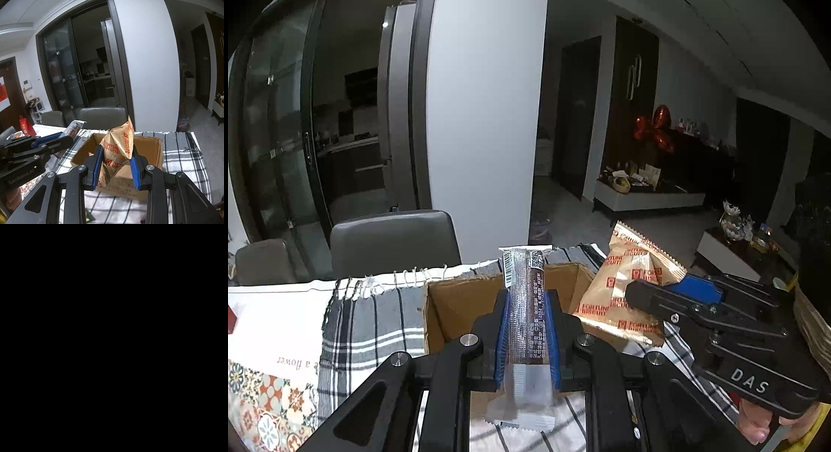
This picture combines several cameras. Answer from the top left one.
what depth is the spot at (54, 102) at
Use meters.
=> 1.90
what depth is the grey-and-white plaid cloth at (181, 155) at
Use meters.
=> 0.35
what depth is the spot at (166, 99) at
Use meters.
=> 1.15
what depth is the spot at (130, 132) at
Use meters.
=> 0.12
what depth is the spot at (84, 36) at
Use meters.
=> 2.93
